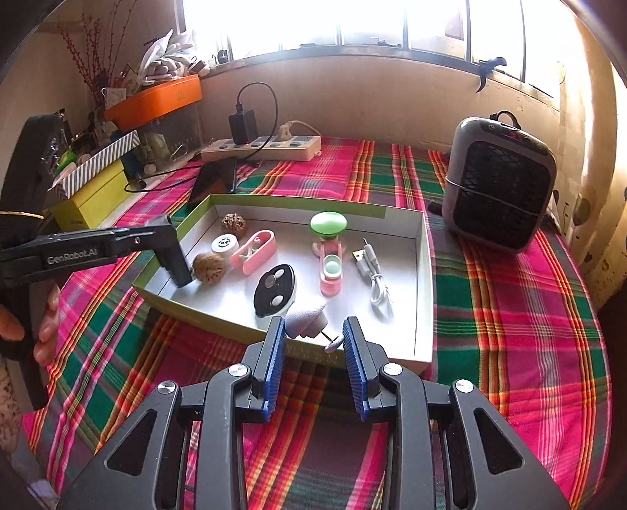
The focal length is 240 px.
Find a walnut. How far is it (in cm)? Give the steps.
Pixel: (209, 268)
Endpoints: (205, 285), (212, 251)
Size in the image = sqrt((212 - 205)^2 + (285 - 251)^2) = 35 px
Physical size: about 3.0 cm
Depth = focal length * physical size / size in the image = 240 * 3.0 / 35 = 20.6 cm
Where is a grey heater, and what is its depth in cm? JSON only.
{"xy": [500, 184], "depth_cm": 16.5}
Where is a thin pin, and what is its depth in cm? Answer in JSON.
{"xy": [310, 316], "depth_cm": 10.9}
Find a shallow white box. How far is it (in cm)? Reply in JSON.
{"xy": [425, 283], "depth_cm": 16.7}
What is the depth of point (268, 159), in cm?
40.9
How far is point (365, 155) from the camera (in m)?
0.401
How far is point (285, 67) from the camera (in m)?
0.411
